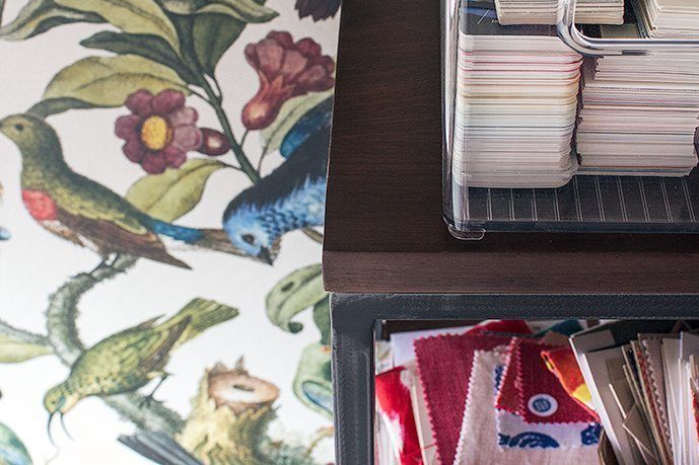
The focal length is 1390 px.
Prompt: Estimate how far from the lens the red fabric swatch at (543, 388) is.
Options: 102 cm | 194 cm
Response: 102 cm

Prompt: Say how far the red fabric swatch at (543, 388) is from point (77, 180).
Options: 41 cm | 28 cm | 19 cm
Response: 41 cm

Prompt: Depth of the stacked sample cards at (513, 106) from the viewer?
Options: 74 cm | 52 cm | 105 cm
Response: 74 cm

